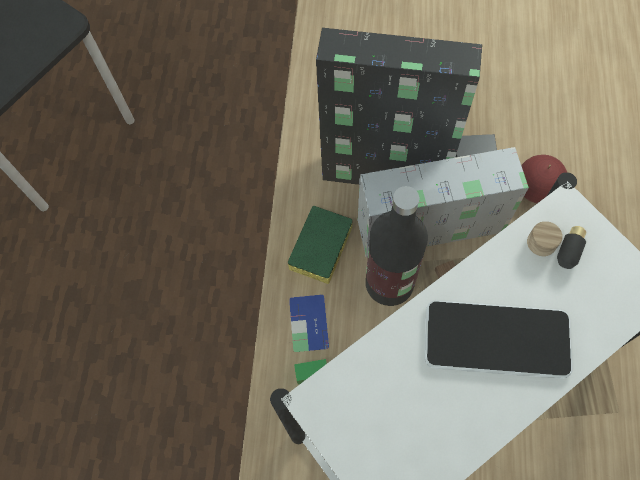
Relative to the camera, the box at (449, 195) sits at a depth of 96.3 cm.
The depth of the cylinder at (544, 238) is 74.5 cm.
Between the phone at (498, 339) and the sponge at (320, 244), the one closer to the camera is the phone.
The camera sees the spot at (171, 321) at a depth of 196.7 cm.
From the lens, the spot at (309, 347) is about 104.9 cm away.
